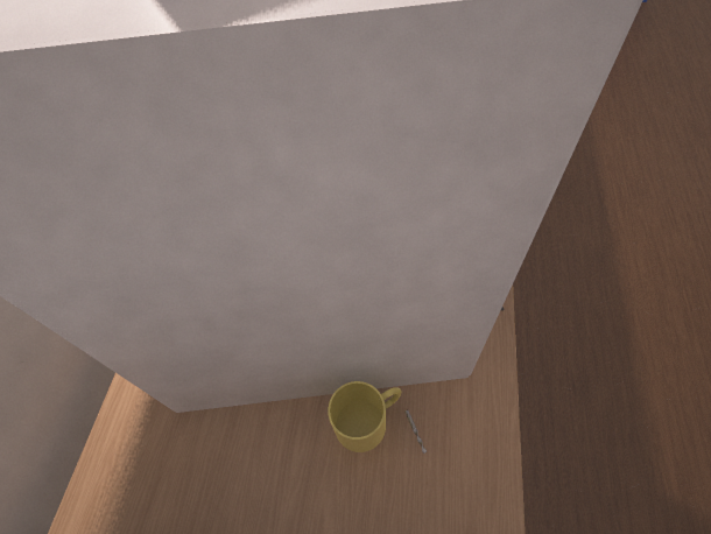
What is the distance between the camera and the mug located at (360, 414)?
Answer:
~768 mm.
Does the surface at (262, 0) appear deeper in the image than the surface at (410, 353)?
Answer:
No.
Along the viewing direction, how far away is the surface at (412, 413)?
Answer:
~767 mm.
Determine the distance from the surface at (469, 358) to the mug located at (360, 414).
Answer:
~207 mm.
